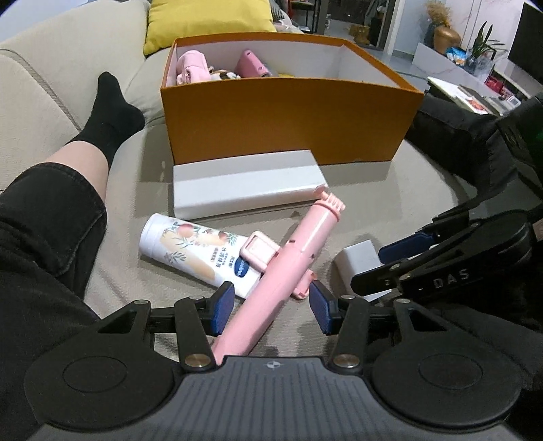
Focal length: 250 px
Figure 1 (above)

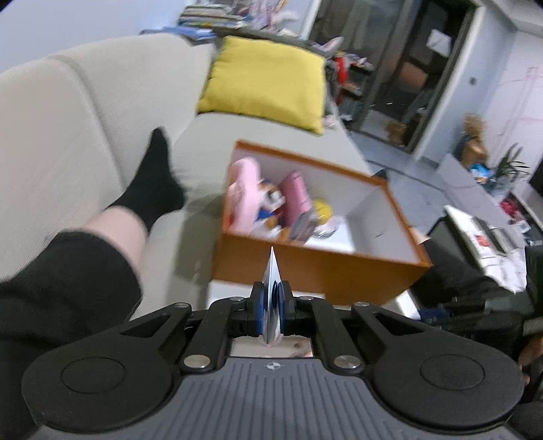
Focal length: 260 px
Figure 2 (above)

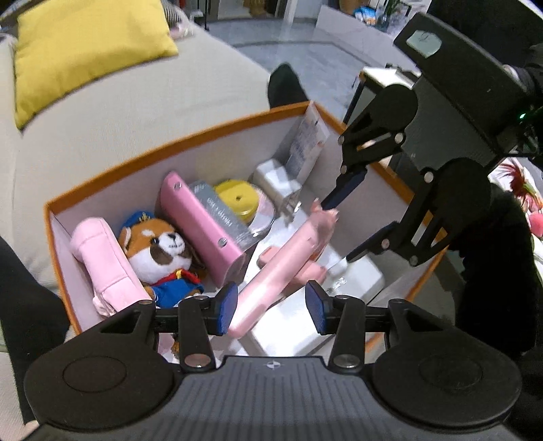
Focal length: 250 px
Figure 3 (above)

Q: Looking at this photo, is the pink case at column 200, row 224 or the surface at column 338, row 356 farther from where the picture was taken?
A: The pink case at column 200, row 224
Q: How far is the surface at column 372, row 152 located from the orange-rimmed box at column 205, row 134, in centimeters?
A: 14.1 centimetres
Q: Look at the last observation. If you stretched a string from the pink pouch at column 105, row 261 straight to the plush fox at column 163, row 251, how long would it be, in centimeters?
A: 5.4 centimetres
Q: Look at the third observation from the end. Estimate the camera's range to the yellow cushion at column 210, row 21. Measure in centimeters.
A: 59.3 centimetres
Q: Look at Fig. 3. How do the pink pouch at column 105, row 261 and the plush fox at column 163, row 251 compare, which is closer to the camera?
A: The pink pouch
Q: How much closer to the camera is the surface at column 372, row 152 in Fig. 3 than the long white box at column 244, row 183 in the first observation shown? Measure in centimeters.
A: 5.5 centimetres
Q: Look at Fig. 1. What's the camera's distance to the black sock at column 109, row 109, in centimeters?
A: 33.1 centimetres
